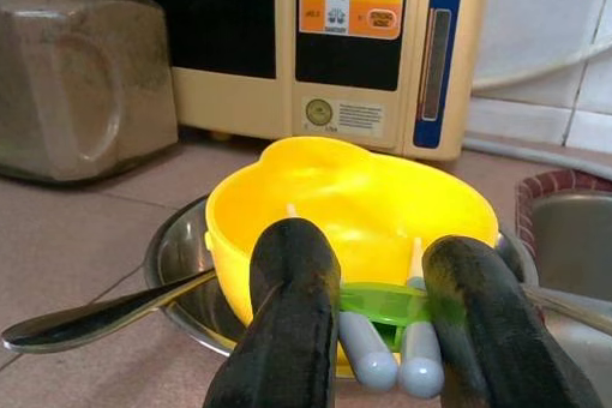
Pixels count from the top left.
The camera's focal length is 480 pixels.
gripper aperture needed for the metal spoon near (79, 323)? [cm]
~1.1 cm.
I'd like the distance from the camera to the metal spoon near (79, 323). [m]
~0.148 m.
